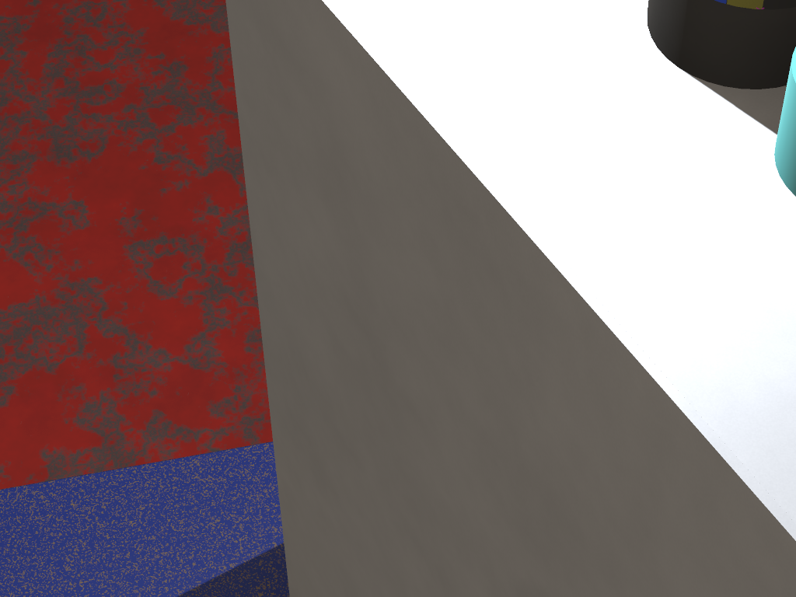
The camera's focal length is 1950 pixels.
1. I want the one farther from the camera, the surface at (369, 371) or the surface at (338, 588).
The surface at (338, 588)
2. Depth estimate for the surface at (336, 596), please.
45.7 in
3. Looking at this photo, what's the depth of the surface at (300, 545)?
46.7 in
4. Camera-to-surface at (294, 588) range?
49.2 in
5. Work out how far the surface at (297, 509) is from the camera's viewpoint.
45.5 in
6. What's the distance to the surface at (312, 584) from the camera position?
47.3 in
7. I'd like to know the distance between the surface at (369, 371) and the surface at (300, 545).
11.5 in
